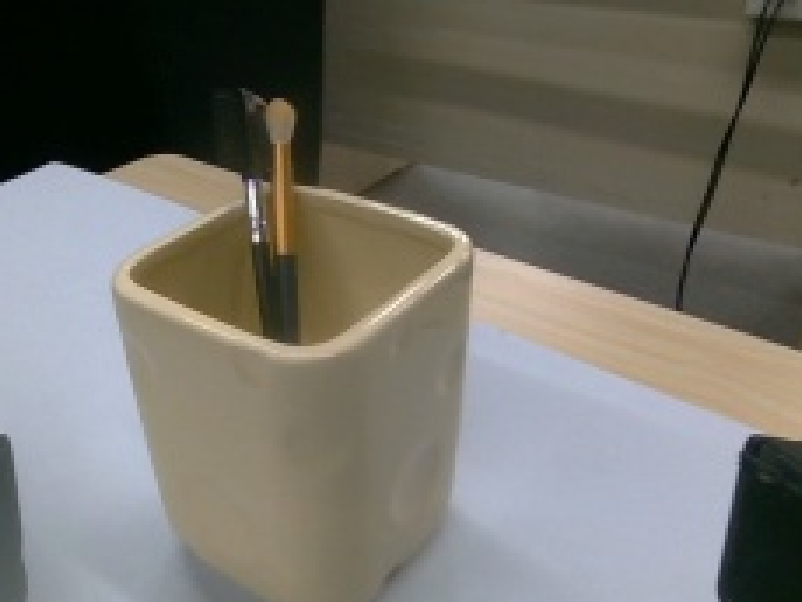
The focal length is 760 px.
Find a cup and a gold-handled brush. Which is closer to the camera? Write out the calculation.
Cup: pixel (302, 414), depth ≈ 18.4 cm
Gold-handled brush: pixel (285, 190), depth ≈ 24.2 cm
Comparison: 18.4 < 24.2
Answer: cup
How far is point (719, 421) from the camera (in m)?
0.311
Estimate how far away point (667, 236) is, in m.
1.734
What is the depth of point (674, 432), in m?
0.308
